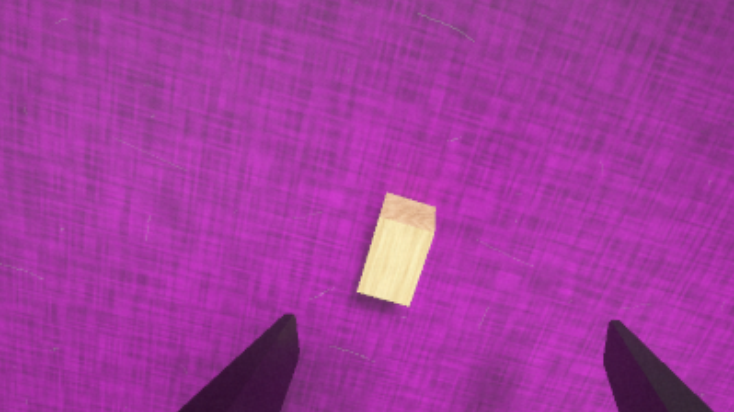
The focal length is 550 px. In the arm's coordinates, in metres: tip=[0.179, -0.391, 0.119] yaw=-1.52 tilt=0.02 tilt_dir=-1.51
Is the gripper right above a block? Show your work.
Block: at (398, 249)
Spot straight below the gripper: (449, 244)
Error right in the image ≈ -0.021 m
Error up in the image ≈ 0.011 m
Image right, in the arm's axes = (cos(yaw), sin(yaw)) = (cos(-1.52), sin(-1.52)) = (0.051, -0.999)
Image up, in the arm's axes = (-sin(yaw), cos(yaw)) = (0.999, 0.051)
Move = error right * image right + error up * image up = -0.021 * (0.051, -0.999) + 0.011 * (0.999, 0.051) = (0.010, 0.022) m
Target = tip + move = (0.179, -0.391) + (0.010, 0.022) = (0.189, -0.369) m
Length of the move = sqrt(0.010^2 + 0.022^2) = 0.024 m
Lined up (within 0.02 m)? 0.024 >= 0.02, so no
